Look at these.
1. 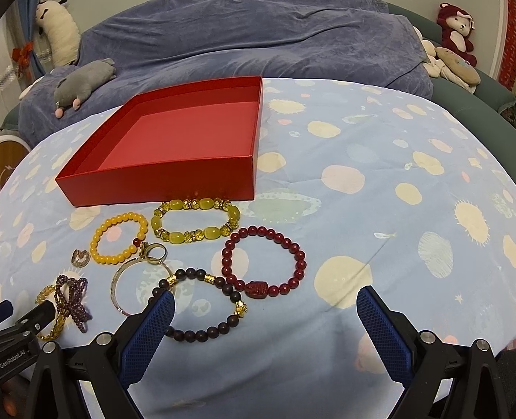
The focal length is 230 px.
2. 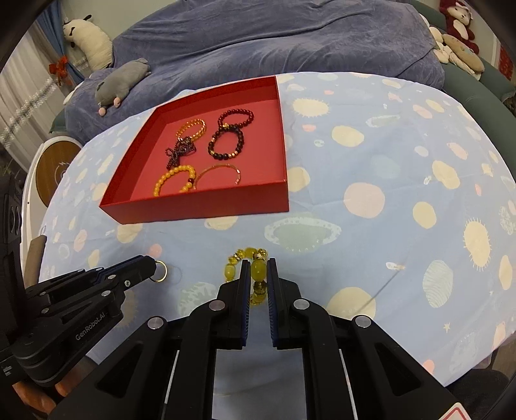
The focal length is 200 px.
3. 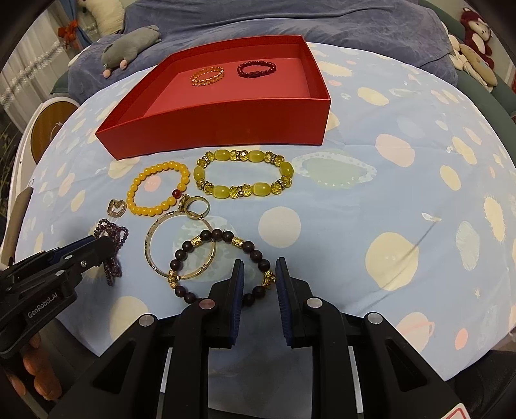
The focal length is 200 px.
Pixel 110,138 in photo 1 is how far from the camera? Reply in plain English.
Maybe 11.8 inches.

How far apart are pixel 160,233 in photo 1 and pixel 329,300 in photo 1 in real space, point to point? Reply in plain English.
~5.9 inches

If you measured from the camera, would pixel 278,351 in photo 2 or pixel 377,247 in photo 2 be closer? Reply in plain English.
Looks like pixel 278,351 in photo 2.

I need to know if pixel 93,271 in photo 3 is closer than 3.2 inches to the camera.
Nope

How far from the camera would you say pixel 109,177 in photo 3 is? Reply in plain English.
Its depth is about 7.4 inches.

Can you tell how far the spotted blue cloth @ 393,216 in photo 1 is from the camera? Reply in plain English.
Estimated at 7.5 inches.

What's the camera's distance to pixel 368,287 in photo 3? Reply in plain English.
Looks like 4.4 inches.

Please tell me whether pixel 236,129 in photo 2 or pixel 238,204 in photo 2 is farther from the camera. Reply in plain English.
Pixel 236,129 in photo 2, by depth.

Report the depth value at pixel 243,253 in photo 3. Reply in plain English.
I'd estimate 5.3 inches.

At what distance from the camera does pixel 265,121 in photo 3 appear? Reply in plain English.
It's about 5.8 inches away.

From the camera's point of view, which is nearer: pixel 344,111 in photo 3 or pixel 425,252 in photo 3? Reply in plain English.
The closer one is pixel 425,252 in photo 3.

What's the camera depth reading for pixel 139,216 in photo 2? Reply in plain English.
It's about 8.7 inches away.

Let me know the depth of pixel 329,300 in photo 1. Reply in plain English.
5.7 inches or so.

